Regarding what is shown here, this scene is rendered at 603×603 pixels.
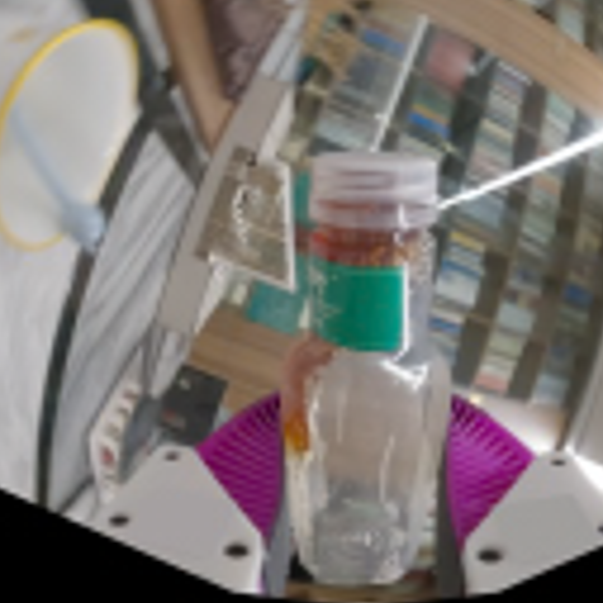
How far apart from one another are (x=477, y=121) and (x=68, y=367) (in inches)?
107.83

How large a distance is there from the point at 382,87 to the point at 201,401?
234.1 centimetres

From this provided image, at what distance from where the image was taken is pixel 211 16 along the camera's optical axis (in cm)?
34.2

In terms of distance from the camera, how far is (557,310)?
247.5cm

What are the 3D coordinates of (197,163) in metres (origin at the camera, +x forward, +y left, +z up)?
(0.675, 0.186, 0.229)

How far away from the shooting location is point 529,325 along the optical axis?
2452mm

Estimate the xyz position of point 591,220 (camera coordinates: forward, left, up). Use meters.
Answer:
(2.490, -2.126, 0.530)

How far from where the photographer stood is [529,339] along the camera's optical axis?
245.4 centimetres

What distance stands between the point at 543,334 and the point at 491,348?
43.7 centimetres

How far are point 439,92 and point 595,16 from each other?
7.336ft

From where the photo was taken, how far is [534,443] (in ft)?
8.325

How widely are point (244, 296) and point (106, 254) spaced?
188.5 centimetres

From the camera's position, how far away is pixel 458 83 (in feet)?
7.798

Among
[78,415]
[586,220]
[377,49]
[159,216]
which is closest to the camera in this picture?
[78,415]

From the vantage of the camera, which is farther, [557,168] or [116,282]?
[557,168]

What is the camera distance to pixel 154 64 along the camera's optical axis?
0.347 meters

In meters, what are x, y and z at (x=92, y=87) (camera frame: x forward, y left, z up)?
(0.156, 0.102, 0.092)

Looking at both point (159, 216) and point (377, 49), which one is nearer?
point (159, 216)

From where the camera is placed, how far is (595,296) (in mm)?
2515

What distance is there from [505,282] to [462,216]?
0.518 meters

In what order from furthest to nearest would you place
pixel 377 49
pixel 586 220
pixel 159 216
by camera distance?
pixel 586 220
pixel 377 49
pixel 159 216

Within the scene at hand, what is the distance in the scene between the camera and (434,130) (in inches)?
93.37
